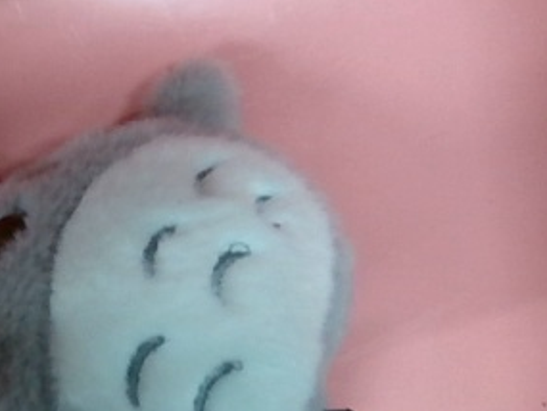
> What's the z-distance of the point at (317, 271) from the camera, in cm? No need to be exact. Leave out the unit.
14
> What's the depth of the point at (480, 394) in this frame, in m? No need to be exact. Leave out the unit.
0.22
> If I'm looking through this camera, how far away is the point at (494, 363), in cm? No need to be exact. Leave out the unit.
22
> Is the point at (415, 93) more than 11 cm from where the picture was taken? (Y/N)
Y
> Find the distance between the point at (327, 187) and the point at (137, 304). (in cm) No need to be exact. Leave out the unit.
9
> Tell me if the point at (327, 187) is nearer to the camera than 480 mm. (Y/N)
Y
